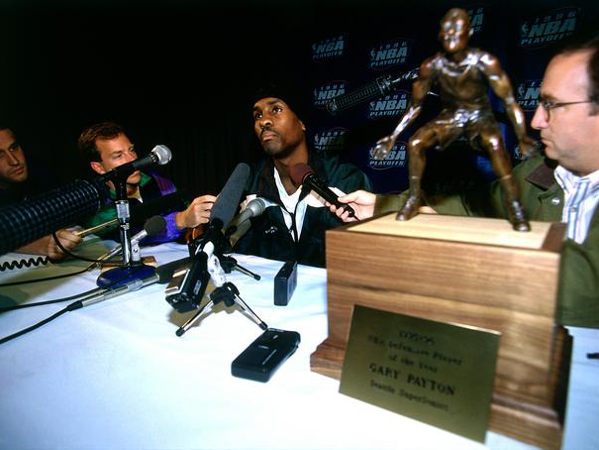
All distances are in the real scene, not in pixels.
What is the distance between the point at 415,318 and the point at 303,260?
119 centimetres

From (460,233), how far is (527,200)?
2.49 ft

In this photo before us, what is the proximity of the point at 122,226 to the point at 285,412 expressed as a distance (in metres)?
0.81

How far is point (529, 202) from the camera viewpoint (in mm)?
1088

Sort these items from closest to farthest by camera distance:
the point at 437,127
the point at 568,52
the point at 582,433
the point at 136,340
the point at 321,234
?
the point at 582,433 → the point at 437,127 → the point at 136,340 → the point at 568,52 → the point at 321,234

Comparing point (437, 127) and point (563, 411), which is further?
point (437, 127)

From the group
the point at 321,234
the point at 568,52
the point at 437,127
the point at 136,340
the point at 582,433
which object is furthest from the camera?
the point at 321,234

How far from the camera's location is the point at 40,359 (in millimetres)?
688

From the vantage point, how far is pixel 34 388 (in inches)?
23.9

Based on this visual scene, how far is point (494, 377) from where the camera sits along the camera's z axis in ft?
1.42

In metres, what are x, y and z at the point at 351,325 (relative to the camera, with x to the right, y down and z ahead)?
(0.09, 0.17, 0.55)

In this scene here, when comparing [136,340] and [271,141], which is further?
[271,141]

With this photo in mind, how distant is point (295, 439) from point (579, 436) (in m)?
0.38

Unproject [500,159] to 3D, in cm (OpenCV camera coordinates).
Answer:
(35, -11, 56)

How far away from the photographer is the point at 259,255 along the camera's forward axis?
1775mm

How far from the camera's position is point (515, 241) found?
477 mm

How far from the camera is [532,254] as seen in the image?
412mm

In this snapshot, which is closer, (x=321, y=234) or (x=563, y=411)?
(x=563, y=411)

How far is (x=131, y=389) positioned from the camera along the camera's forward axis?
1.92ft

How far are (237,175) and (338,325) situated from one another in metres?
0.50

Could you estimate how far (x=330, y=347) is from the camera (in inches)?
23.6

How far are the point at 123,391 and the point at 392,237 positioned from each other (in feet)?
1.70

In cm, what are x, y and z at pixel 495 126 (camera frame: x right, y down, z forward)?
(34, -17, 57)
